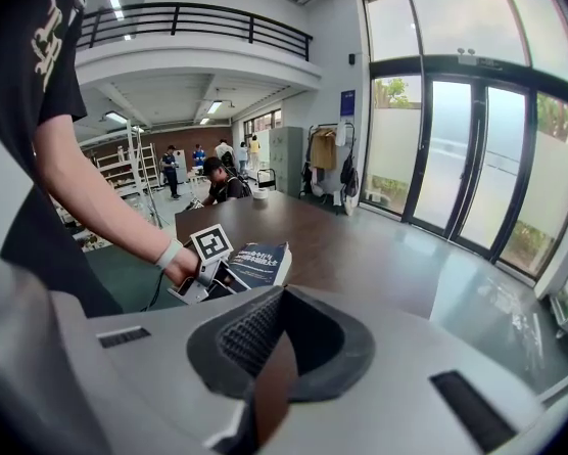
Guess how far point column 406, row 264 is from the lens. Round it.
about 0.5 m
What's the camera's distance to point column 263, row 110? Round it.
about 4.4 m
Is point column 320, row 150 nearer the camera than point column 304, row 185, or is it the reverse?
point column 320, row 150
Point column 405, row 137 or point column 244, row 261: which one is nearer the camera?
point column 244, row 261
